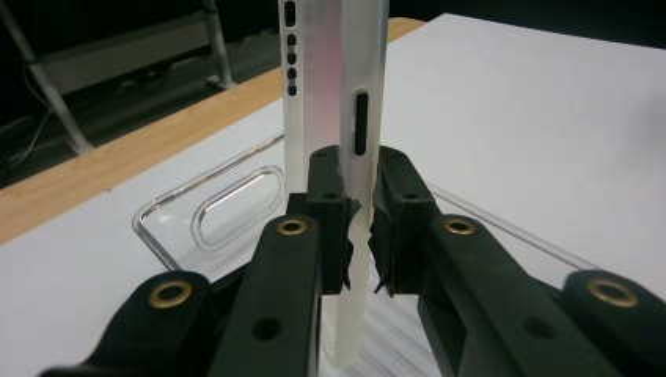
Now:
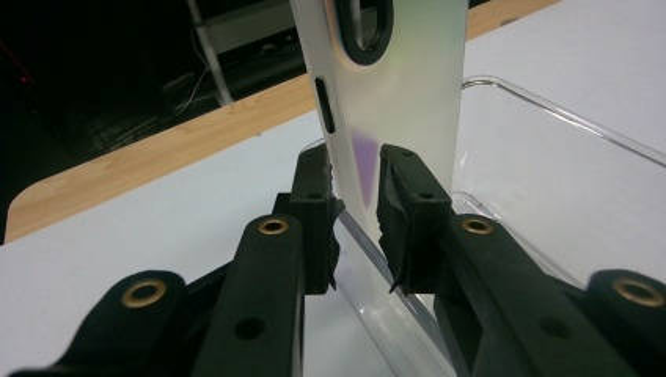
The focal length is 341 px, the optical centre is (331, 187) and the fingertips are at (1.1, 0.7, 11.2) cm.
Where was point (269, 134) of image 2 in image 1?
[121, 188]
